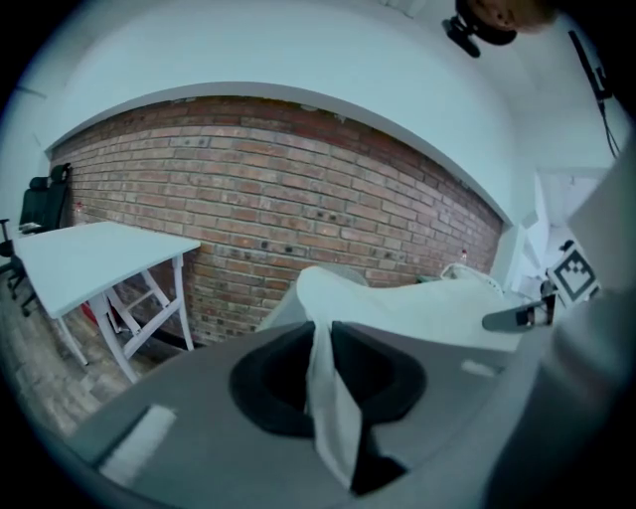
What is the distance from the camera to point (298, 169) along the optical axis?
0.587 m

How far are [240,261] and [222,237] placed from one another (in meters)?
0.140

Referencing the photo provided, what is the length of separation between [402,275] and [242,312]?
0.911 metres

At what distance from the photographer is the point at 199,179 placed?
517mm

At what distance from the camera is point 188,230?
0.556 metres

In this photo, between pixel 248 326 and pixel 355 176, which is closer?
pixel 355 176

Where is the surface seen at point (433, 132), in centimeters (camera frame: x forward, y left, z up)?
(50.3, -54.8, 57.2)

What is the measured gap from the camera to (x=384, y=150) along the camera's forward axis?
2.042ft

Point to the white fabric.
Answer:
(334, 398)

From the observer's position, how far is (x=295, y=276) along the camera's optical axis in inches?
27.38

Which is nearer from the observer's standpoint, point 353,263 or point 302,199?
point 302,199

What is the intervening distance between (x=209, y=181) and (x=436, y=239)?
126.6 centimetres

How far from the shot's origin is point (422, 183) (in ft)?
2.289

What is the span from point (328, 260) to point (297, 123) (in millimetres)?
642

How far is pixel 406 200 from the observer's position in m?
0.705

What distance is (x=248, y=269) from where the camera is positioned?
2.130ft

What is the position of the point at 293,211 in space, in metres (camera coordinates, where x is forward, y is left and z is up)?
(0.626, 0.114, 0.171)
